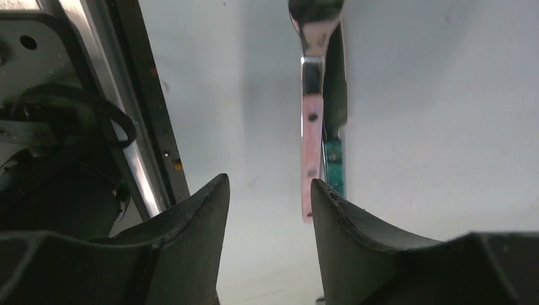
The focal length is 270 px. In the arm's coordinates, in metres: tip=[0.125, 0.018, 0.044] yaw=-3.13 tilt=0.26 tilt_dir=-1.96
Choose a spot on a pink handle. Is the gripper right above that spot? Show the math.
Pink handle: pixel (311, 100)
Where the gripper would land: (262, 146)
Gap right in the image ~ 0.026 m
Gap up in the image ~ 0.038 m
Image right, in the arm's axes = (cos(yaw), sin(yaw)) = (cos(-3.13), sin(-3.13)) = (-1.000, -0.012)
Image up, in the arm's axes = (-sin(yaw), cos(yaw)) = (0.012, -1.000)
Move = gap right * image right + gap up * image up = 0.026 * (-1.000, -0.012) + 0.038 * (0.012, -1.000) = (-0.026, -0.038) m
Goal = tip + move = (0.125, 0.018) + (-0.026, -0.038) = (0.099, -0.020) m
Distance to move = sqrt((-0.026)**2 + (-0.038)**2) = 0.046 m
Lined up (within 0.02 m)? 0.046 >= 0.02, so no
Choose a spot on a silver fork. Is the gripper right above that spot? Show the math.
Silver fork: pixel (315, 14)
Where the gripper would land: (262, 146)
Gap right in the image ~ 0.022 m
Gap up in the image ~ 0.082 m
Image right, in the arm's axes = (cos(yaw), sin(yaw)) = (cos(-3.13), sin(-3.13)) = (-1.000, -0.012)
Image up, in the arm's axes = (-sin(yaw), cos(yaw)) = (0.012, -1.000)
Move = gap right * image right + gap up * image up = 0.022 * (-1.000, -0.012) + 0.082 * (0.012, -1.000) = (-0.021, -0.082) m
Goal = tip + move = (0.125, 0.018) + (-0.021, -0.082) = (0.104, -0.064) m
Distance to move = sqrt((-0.021)**2 + (-0.082)**2) = 0.085 m
Lined up (within 0.02 m)? 0.085 >= 0.02, so no
